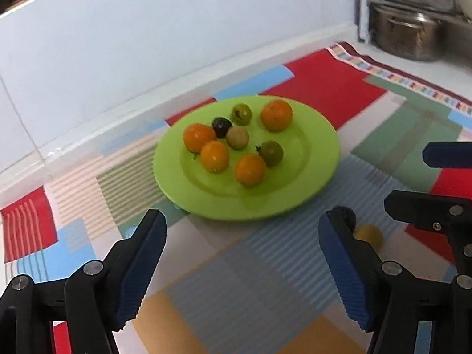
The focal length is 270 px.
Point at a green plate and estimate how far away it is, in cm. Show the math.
Location: (311, 144)
Edges: (153, 168), (339, 148)
Span in pixels = sqrt((339 - 153)^2 + (168 - 148)^2) = 187 px
Actual span: about 21.4 cm
Depth = focal length * actual span / span in pixels = 270 * 21.4 / 187 = 30.9 cm
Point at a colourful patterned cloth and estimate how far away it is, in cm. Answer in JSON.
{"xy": [241, 328], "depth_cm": 17.5}
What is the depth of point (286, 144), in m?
0.334
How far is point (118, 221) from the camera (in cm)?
27.1
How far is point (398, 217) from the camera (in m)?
0.130
